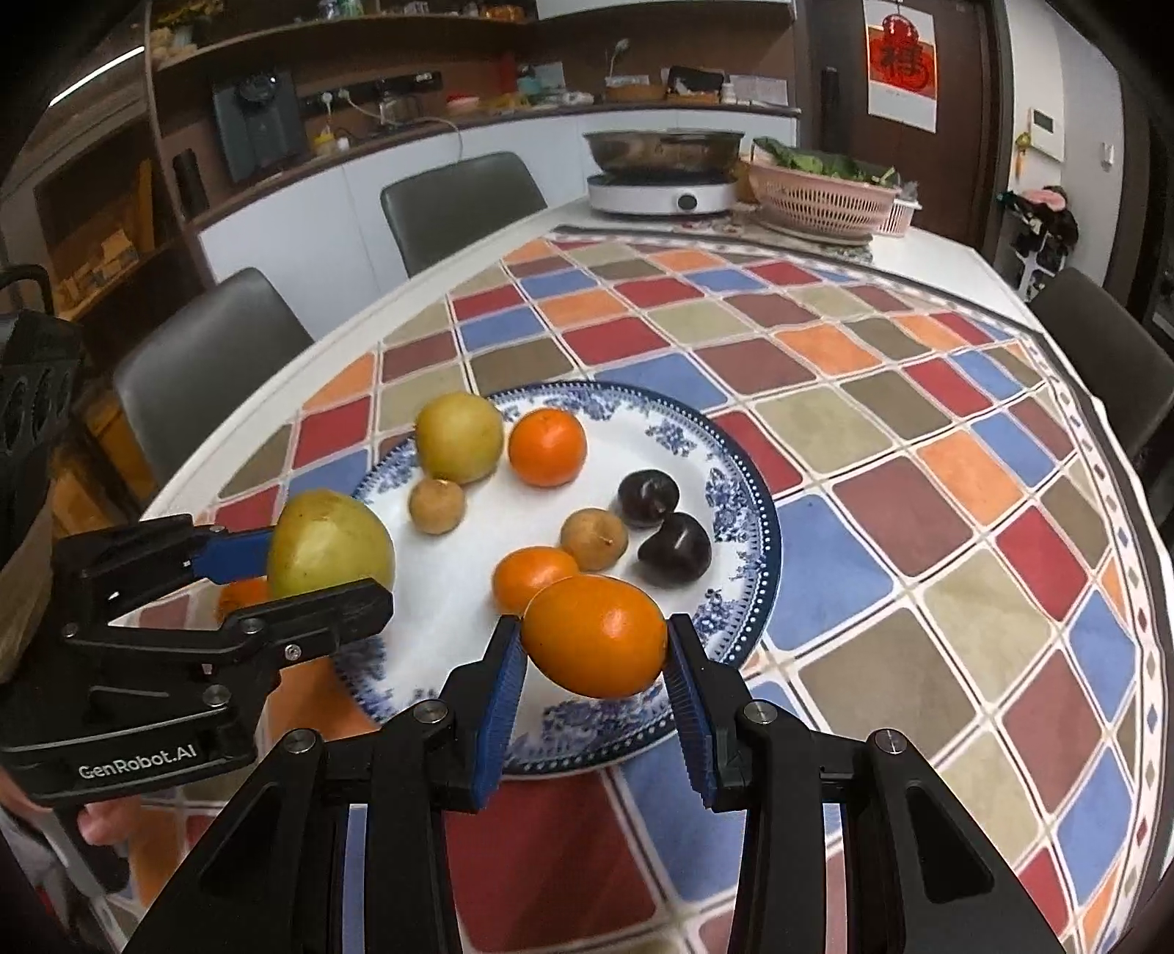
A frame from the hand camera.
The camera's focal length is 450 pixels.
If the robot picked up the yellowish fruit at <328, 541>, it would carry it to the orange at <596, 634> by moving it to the right in the frame.
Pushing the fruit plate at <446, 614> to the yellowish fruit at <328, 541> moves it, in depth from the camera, closer
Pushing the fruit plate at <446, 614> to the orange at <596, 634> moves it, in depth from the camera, closer
